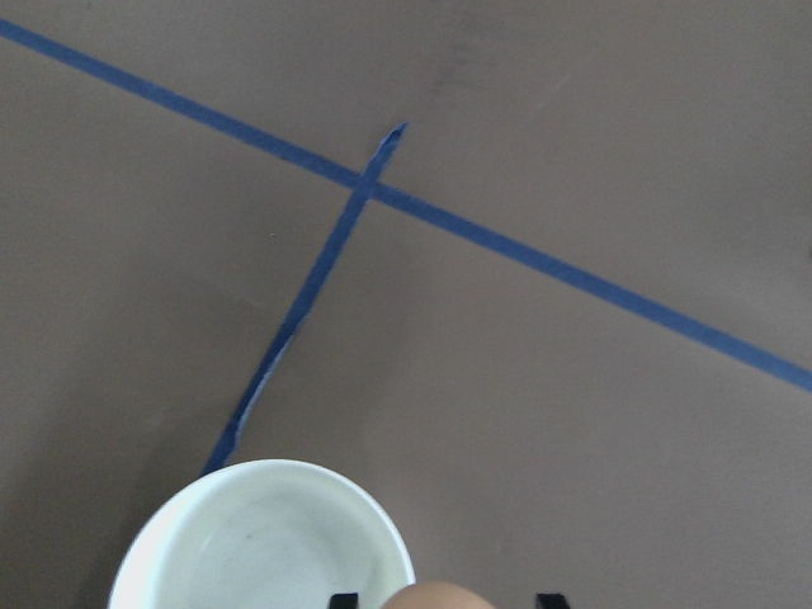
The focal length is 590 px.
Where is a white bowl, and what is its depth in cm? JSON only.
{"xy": [274, 533], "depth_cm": 27.5}
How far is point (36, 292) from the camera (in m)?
0.305
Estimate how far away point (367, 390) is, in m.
0.295
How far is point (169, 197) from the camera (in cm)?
31.6
